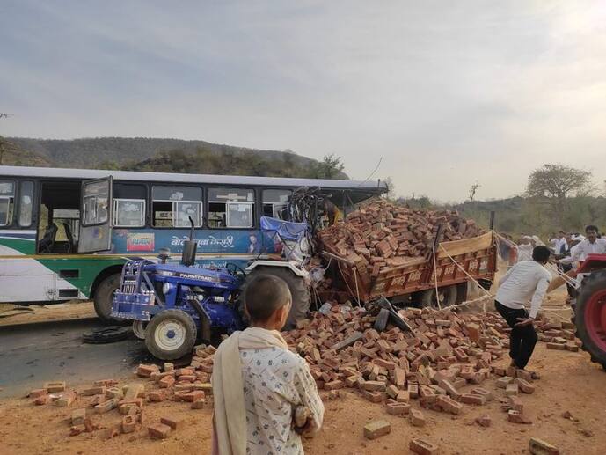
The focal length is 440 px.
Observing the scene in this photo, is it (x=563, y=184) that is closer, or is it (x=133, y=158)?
(x=563, y=184)

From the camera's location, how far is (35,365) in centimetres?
637

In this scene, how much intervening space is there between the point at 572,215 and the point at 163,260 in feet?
106

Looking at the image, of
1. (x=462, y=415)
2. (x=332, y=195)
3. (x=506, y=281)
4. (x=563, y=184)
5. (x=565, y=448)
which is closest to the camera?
(x=565, y=448)

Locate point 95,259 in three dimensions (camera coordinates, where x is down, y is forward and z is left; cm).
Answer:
(63, 874, 411)

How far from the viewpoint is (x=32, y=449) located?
3565mm

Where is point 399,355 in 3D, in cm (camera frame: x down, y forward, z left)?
(162, 557, -122)

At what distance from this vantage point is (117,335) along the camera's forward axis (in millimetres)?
7593

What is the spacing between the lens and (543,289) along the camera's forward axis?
488 cm

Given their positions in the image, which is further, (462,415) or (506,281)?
(506,281)

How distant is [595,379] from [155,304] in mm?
5880

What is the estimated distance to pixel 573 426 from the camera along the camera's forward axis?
388 centimetres

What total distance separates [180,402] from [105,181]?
215 inches

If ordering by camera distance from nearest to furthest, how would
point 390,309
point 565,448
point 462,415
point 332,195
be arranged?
point 565,448, point 462,415, point 390,309, point 332,195

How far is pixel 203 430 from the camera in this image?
383cm

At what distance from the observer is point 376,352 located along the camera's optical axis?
5671mm

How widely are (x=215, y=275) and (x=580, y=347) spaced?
17.9 ft

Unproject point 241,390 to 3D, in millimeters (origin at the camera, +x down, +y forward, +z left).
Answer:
(667, 1809, 252)

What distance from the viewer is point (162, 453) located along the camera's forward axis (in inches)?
137

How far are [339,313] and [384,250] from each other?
169 centimetres

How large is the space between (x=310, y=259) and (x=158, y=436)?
539cm

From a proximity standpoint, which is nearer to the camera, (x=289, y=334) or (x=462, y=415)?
(x=462, y=415)

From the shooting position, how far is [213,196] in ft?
31.1
